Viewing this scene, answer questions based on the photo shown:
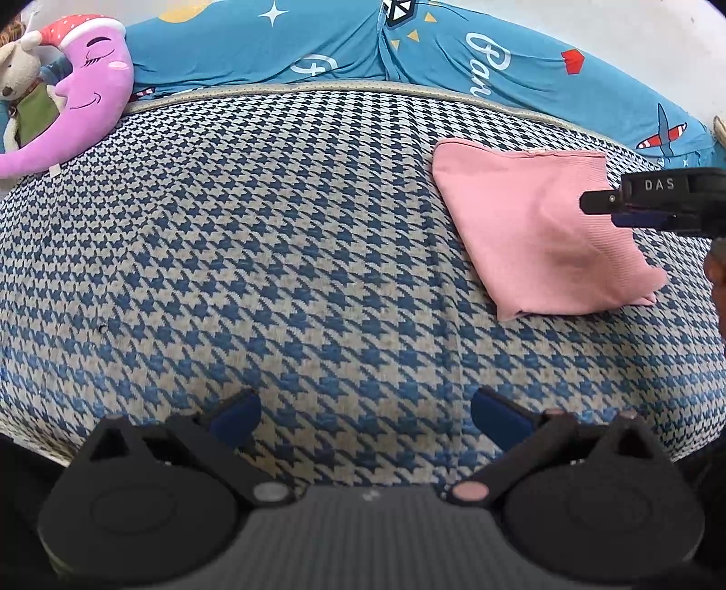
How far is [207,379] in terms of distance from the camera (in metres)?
0.187

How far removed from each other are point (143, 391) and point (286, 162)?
10.28 inches

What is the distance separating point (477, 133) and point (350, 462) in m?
0.426

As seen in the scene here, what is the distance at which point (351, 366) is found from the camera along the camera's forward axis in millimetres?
204

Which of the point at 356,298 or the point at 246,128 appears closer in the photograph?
the point at 356,298

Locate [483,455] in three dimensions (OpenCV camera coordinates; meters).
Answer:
(0.068, 0.088, 0.181)

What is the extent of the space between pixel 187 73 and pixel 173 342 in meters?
0.513

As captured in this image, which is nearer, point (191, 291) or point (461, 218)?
point (191, 291)

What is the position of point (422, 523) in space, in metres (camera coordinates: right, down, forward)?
(0.009, 0.039, 0.052)

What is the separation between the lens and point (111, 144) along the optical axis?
0.332 m

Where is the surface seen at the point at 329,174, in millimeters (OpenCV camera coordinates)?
(-42, -135, 316)

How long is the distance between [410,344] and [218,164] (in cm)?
28.0

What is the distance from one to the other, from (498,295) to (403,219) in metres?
0.110

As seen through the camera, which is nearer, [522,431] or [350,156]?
[522,431]

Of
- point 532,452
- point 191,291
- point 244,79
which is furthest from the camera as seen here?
point 244,79

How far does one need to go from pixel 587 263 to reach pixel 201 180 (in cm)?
38.5

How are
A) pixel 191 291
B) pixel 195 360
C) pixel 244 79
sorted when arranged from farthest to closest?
pixel 244 79 → pixel 191 291 → pixel 195 360

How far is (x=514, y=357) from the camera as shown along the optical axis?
0.217 m

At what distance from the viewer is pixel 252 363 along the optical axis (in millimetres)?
197

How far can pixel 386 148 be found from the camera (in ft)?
1.157

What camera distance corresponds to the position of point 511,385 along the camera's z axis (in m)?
0.205

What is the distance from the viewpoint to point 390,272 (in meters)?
0.252

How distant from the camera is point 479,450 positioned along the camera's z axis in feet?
0.600
